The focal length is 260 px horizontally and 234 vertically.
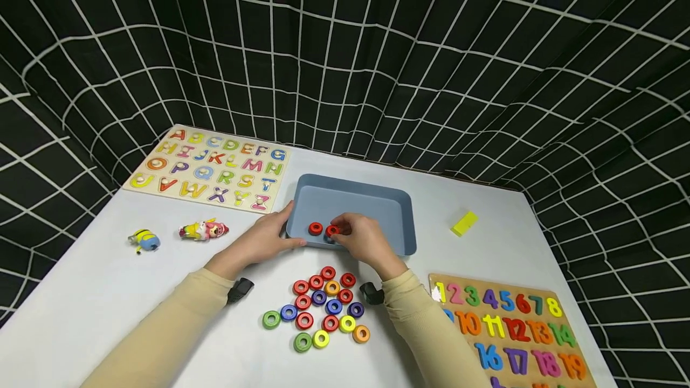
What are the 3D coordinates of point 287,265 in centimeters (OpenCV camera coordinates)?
(-9.8, 15.2, 48.9)

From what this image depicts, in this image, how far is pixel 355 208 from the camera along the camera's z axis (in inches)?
23.39

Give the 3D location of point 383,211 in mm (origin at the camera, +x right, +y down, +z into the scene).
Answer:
(105, 47, 603)

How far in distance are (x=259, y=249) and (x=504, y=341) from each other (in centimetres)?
48.1

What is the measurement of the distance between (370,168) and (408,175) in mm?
110

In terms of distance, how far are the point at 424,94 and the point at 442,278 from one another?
422mm

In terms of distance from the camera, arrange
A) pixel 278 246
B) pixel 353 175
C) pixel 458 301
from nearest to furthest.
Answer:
pixel 278 246
pixel 458 301
pixel 353 175

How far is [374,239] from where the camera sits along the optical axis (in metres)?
0.421

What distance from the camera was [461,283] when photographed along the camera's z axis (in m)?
0.525

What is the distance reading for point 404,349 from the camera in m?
0.438

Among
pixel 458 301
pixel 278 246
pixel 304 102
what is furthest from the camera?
pixel 304 102

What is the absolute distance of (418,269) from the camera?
1.764ft

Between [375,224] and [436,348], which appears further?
[375,224]

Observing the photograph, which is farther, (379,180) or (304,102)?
(379,180)

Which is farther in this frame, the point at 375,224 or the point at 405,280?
the point at 375,224

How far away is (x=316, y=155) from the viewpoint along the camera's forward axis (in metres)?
0.676

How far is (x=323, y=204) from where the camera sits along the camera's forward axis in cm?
58.9

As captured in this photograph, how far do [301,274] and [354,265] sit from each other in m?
0.107

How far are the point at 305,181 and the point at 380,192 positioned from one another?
0.184m

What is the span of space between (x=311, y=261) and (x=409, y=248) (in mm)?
217

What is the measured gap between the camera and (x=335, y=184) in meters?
0.618

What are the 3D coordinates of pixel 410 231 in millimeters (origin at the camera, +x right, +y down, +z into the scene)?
(161, 94, 582)

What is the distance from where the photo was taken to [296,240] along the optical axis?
46.1cm
